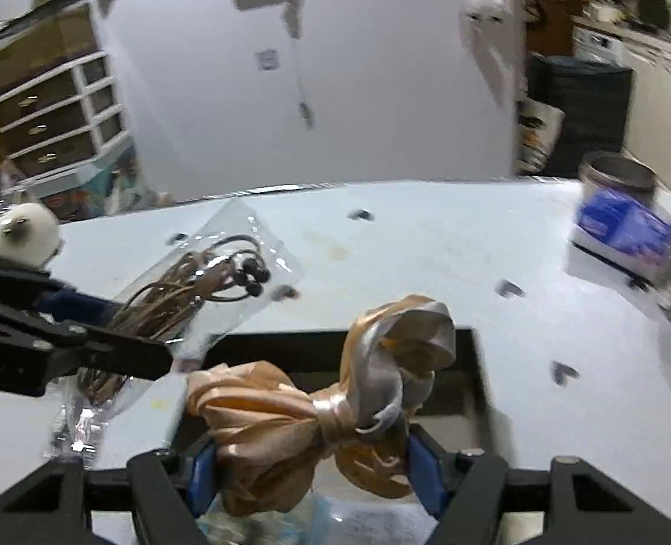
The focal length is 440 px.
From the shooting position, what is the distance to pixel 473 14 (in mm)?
926

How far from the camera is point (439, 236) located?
0.513 m

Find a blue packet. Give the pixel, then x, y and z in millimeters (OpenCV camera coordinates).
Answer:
(623, 227), at (317, -59, 407)

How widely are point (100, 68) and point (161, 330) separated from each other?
3.942 feet

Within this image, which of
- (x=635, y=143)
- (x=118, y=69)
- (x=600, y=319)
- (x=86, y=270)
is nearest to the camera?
(x=600, y=319)

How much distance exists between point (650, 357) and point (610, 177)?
10.38 inches

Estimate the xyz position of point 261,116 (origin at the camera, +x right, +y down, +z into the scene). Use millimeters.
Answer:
(-205, -447, 1186)

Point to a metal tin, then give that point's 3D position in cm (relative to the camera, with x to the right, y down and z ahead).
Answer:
[617, 175], at (37.6, -14.1, 49.2)

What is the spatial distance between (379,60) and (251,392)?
112.8cm

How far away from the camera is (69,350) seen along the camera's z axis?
125 mm

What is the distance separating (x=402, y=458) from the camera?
0.396ft

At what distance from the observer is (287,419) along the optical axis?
4.68 inches

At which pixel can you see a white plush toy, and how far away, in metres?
(16, 230), 0.550 metres

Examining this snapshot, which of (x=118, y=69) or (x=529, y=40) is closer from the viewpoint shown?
(x=118, y=69)

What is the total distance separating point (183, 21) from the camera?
101.8 cm

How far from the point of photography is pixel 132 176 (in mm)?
1235

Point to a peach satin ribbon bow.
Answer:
[328, 405]

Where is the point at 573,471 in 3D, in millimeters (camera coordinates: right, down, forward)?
(51, 40, 75)

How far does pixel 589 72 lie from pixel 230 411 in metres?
1.360

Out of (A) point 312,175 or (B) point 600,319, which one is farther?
(A) point 312,175

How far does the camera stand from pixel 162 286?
19.4cm
